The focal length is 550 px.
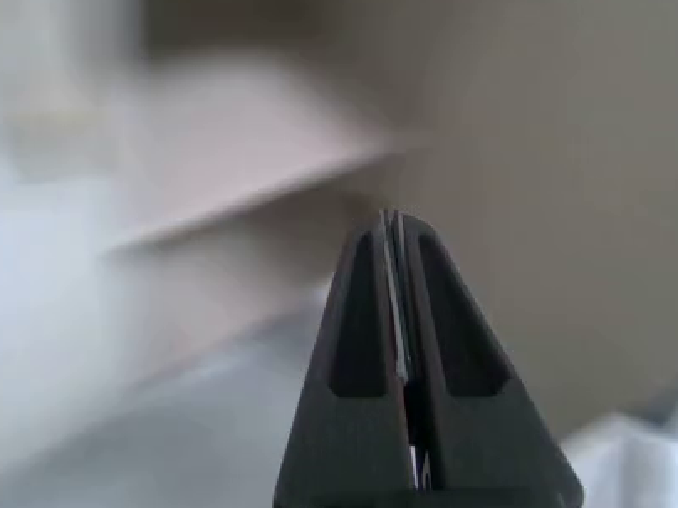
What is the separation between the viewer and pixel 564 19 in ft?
1.596

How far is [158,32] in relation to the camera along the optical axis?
66.8cm

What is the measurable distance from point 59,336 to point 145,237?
12.4 centimetres

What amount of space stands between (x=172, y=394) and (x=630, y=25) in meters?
0.723

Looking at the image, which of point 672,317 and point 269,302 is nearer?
point 672,317

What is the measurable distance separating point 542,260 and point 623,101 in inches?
8.06

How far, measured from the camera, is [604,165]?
52.9 centimetres

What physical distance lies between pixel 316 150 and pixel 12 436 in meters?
0.444

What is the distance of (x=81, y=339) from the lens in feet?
1.705

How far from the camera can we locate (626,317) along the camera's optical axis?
0.598 metres

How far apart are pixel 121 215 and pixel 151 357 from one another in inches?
12.93

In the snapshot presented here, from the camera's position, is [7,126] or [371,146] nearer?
[7,126]

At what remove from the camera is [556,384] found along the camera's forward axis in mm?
713

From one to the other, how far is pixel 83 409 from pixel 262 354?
0.295 metres

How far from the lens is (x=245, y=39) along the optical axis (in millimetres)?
708

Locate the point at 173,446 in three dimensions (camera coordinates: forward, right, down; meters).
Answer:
(0.762, -0.230, 0.269)

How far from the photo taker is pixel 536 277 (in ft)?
2.131

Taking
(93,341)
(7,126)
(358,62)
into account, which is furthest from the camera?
(358,62)

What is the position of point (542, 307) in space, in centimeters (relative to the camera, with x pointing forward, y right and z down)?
(66.5, 25.0, 6.6)

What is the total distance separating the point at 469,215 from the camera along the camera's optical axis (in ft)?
2.199

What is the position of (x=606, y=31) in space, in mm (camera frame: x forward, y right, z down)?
(468, 233, -194)

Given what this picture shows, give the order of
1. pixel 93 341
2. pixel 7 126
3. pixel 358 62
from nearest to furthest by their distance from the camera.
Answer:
pixel 7 126, pixel 93 341, pixel 358 62

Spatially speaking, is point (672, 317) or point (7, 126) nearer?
point (7, 126)
